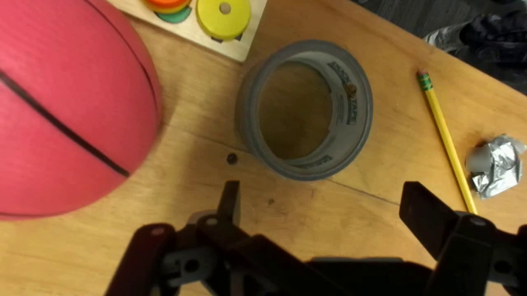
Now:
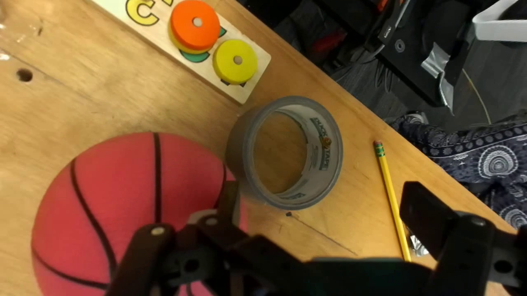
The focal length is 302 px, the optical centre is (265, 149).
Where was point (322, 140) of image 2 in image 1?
[346, 88]
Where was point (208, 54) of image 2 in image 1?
[190, 9]
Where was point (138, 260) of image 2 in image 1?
on the gripper
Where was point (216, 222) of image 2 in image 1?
on the gripper
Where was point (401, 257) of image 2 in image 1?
[461, 202]
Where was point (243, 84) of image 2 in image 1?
[239, 37]
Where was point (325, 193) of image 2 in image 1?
[356, 153]
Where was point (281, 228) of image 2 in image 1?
[313, 193]
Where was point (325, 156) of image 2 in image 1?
[351, 107]
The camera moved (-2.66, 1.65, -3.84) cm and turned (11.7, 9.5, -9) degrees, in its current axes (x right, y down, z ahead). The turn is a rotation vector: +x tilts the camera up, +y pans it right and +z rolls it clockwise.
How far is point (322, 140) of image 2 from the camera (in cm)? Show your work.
Match in image 1: (346, 88)
Lens distortion: small
Corrected for the turn = (346, 88) rotated by (-11.7, -9.5, 9) degrees = (297, 160)
Disparity in x = 297 - 322 = -25 px
Pixels from centre = 297 - 265 = 32 px
Depth = (focal length * move right - pixels from centre * move ahead) / disparity = (302 * (-2.66) - 32 * (-3.84)) / (-25) = (-803.32 - (-122.88)) / (-25) = -680.44 / (-25) = 27.2 cm
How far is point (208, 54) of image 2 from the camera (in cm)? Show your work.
Match in image 1: (190, 9)
Lens distortion: small
Corrected for the turn = (190, 9) rotated by (-11.7, -9.5, 9) degrees = (160, 60)
Disparity in x = 160 - 208 = -48 px
Pixels from centre = 160 - 265 = -105 px
Depth = (focal length * move right - pixels from centre * move ahead) / disparity = (302 * (-2.66) - (-105) * (-3.84)) / (-48) = (-803.32 - 403.2) / (-48) = -1206.52 / (-48) = 25.1 cm
